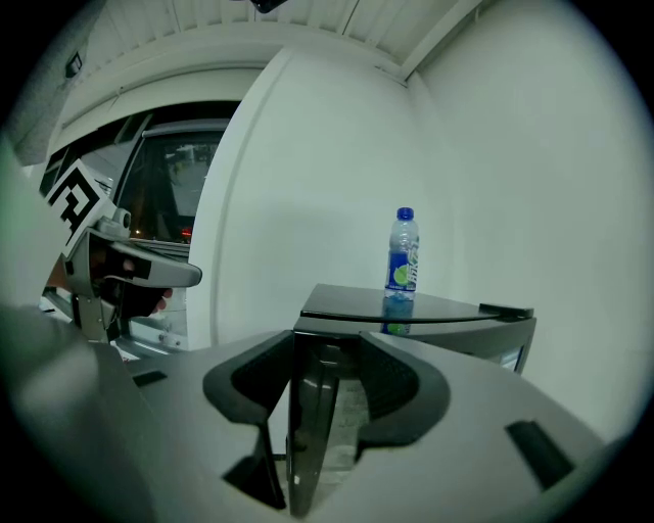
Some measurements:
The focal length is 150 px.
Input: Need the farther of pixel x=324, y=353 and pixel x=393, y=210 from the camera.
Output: Pixel x=393, y=210
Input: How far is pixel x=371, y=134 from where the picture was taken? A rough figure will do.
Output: 63 cm
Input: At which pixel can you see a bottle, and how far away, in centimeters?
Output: x=401, y=252, 31 cm
